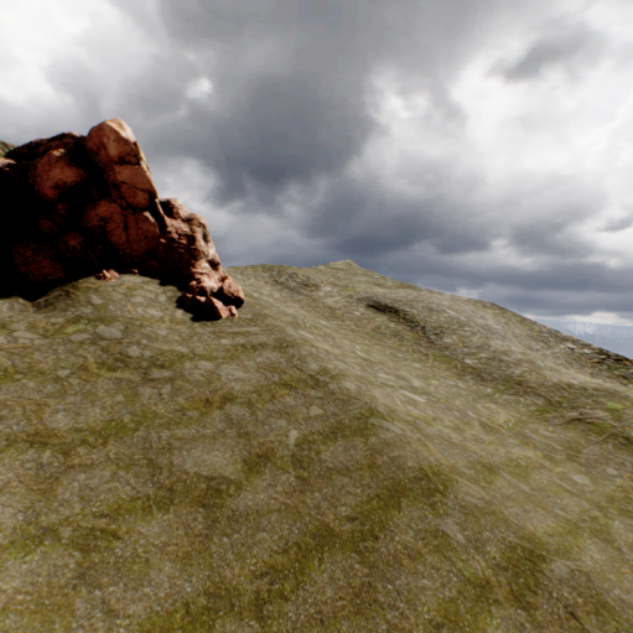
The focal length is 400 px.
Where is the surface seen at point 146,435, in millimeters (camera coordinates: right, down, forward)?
(-5477, 3874, 12424)

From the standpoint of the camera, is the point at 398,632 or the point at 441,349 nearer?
the point at 398,632

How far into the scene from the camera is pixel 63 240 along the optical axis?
2075cm

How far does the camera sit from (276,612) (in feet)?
28.3

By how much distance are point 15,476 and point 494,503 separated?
14.5m

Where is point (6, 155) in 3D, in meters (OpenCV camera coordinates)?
(-17.70, -9.11, 22.69)

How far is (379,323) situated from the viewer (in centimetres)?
3834

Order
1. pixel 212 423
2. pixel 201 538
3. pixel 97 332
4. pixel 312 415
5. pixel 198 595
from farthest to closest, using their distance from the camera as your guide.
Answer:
pixel 97 332
pixel 312 415
pixel 212 423
pixel 201 538
pixel 198 595

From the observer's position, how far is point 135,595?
8.26m

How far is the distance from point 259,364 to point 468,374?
741 inches

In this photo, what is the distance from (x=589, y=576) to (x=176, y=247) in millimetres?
23842

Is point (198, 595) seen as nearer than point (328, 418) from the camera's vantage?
Yes

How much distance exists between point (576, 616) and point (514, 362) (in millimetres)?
24168

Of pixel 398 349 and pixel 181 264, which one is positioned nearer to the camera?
pixel 181 264

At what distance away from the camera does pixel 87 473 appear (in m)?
10.7

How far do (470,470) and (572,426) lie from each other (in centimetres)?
1313

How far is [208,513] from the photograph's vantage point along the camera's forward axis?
34.5 ft

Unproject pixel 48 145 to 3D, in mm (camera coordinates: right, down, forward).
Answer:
(-15223, -9628, 22683)

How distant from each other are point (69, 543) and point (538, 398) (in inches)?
1080

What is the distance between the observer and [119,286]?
20.4 m

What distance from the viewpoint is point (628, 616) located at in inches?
412

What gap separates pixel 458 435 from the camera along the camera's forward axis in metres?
17.8

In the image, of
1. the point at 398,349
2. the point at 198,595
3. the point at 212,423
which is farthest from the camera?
the point at 398,349
